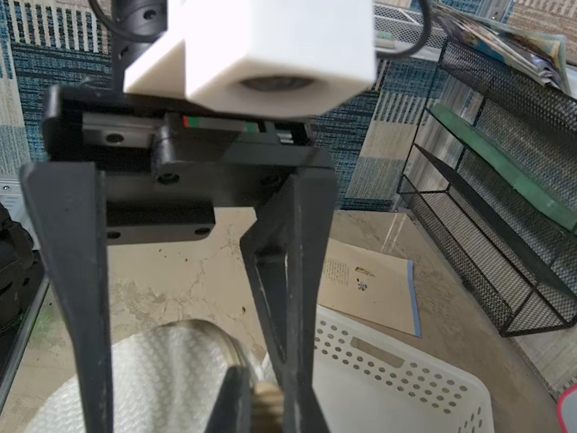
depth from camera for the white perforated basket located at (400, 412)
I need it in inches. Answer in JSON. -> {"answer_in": 20.0}
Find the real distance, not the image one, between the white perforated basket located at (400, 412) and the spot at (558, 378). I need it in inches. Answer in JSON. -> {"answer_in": 10.9}
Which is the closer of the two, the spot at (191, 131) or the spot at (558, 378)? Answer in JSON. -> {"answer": "spot at (191, 131)"}
